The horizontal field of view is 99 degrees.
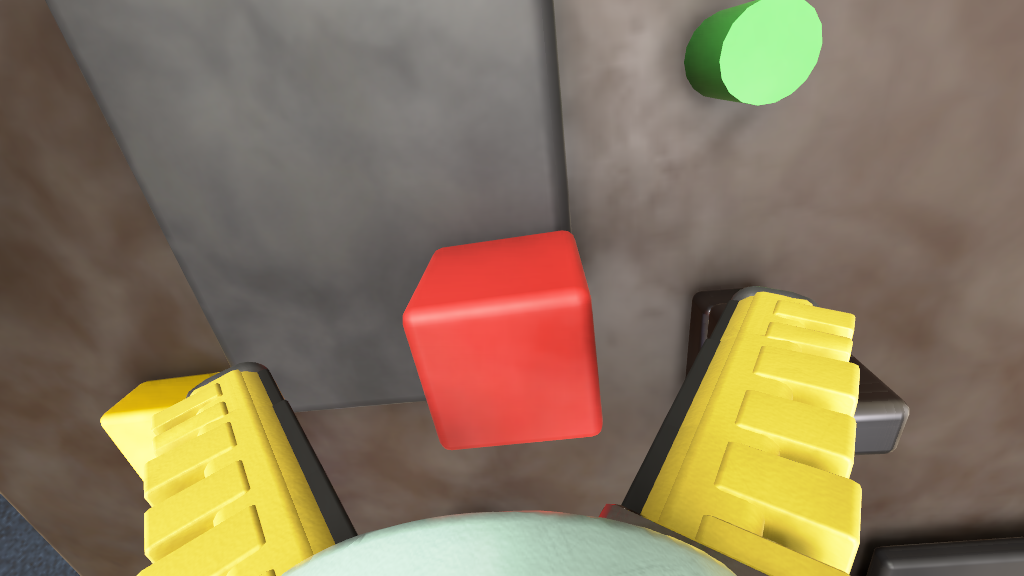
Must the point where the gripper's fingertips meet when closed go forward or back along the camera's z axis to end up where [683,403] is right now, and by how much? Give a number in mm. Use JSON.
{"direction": "back", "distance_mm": 39}

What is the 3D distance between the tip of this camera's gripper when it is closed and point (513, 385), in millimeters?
7

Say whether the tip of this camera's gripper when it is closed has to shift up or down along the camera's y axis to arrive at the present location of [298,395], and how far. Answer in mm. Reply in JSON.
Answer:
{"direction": "down", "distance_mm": 24}

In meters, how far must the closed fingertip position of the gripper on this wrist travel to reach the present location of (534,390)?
0.012

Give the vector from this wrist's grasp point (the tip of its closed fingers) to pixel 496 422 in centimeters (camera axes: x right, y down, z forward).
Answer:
(-0.2, 1.6, 1.1)

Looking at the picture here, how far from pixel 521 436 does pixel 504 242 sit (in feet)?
0.203

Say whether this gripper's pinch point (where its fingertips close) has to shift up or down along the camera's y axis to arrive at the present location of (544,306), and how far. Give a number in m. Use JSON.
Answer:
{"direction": "up", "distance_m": 0.018}

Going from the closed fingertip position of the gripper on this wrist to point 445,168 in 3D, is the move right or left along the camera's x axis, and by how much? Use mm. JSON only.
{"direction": "left", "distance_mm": 19}

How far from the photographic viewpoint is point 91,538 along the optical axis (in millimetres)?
268

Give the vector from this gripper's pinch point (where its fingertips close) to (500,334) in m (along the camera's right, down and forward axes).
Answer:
(0.000, -0.010, -0.002)

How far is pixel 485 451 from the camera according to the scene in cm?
22.6

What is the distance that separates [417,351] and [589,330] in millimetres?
46

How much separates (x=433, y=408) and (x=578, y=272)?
5.6cm

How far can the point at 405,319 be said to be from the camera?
11.4 centimetres

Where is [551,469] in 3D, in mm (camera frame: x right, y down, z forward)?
(21, 94, 230)

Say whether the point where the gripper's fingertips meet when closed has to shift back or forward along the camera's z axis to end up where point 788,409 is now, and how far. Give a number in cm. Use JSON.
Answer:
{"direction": "back", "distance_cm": 4.7}

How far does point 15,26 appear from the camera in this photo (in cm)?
14.7

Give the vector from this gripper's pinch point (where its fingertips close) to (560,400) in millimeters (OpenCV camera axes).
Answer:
(16, 9, 7)

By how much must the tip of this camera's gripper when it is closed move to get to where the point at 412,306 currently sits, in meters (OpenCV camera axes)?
(-0.023, -0.018, 0.000)

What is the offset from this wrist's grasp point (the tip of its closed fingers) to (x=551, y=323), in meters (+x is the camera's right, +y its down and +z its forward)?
(0.013, -0.013, -0.004)
